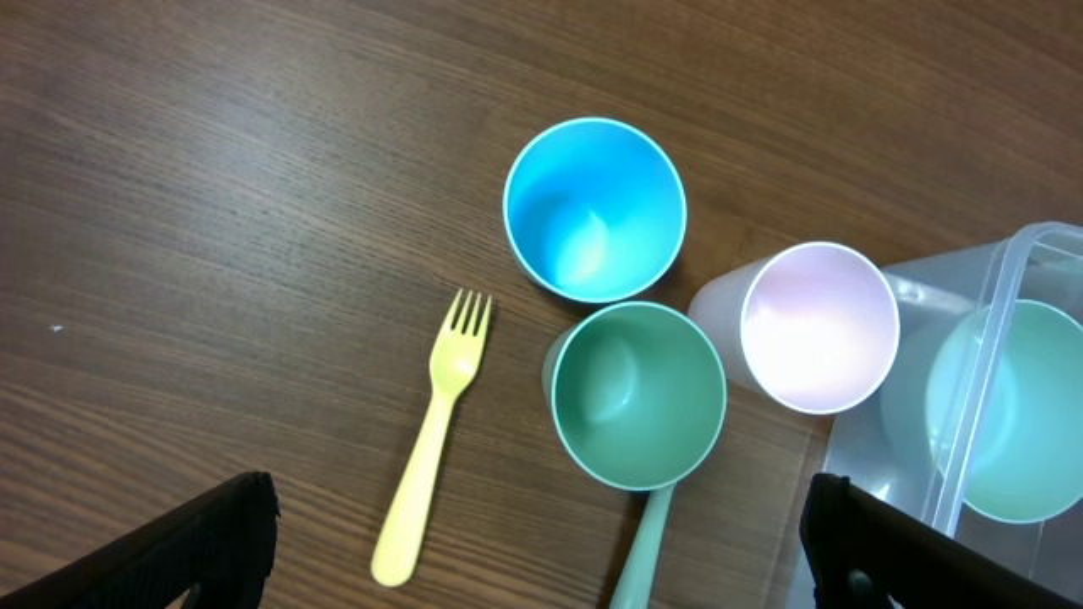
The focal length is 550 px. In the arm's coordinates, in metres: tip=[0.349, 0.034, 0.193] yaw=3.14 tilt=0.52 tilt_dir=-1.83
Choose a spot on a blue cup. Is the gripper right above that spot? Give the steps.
Blue cup: pixel (596, 210)
Spot straight below the gripper: (486, 383)
Offset right in the picture ≈ 0.060 m
Offset up in the picture ≈ 0.095 m
Picture right, in the arm's axes = (cos(yaw), sin(yaw)) = (cos(3.14), sin(3.14)) = (-1.000, 0.002)
Picture up, in the arm's axes = (-sin(yaw), cos(yaw)) = (-0.002, -1.000)
Move = offset right × picture right + offset up × picture up = 0.060 × (-1.000, 0.002) + 0.095 × (-0.002, -1.000) = (-0.060, -0.095) m
Target = tip + move = (0.349, 0.034) + (-0.060, -0.095) = (0.289, -0.061) m
Distance to move = √((-0.060)² + (-0.095)²) = 0.112 m
Lined up (within 0.02 m)? 0.112 ≥ 0.02, so no
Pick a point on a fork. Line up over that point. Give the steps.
Fork: pixel (461, 339)
Spot straight below the gripper: (486, 383)
Offset right in the picture ≈ -0.013 m
Offset up in the picture ≈ 0.024 m
Picture right, in the arm's axes = (cos(yaw), sin(yaw)) = (cos(3.14), sin(3.14)) = (-1.000, 0.002)
Picture up, in the arm's axes = (-sin(yaw), cos(yaw)) = (-0.002, -1.000)
Move = offset right × picture right + offset up × picture up = -0.013 × (-1.000, 0.002) + 0.024 × (-0.002, -1.000) = (0.013, -0.024) m
Target = tip + move = (0.349, 0.034) + (0.013, -0.024) = (0.362, 0.010) m
Distance to move = √(0.013² + (-0.024)²) = 0.027 m
Lined up before the move (within 0.02 m)? 0.027 ≥ 0.02, so no
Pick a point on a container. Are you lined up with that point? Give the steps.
Container: pixel (960, 286)
Spot straight below the gripper: (486, 383)
Offset right in the picture ≈ 0.224 m
Offset up in the picture ≈ 0.051 m
Picture right, in the arm's axes = (cos(yaw), sin(yaw)) = (cos(3.14), sin(3.14)) = (-1.000, 0.002)
Picture up, in the arm's axes = (-sin(yaw), cos(yaw)) = (-0.002, -1.000)
Move = offset right × picture right + offset up × picture up = 0.224 × (-1.000, 0.002) + 0.051 × (-0.002, -1.000) = (-0.224, -0.051) m
Target = tip + move = (0.349, 0.034) + (-0.224, -0.051) = (0.125, -0.017) m
Distance to move = √((-0.224)² + (-0.051)²) = 0.230 m
Lined up (within 0.02 m)? 0.230 ≥ 0.02, so no
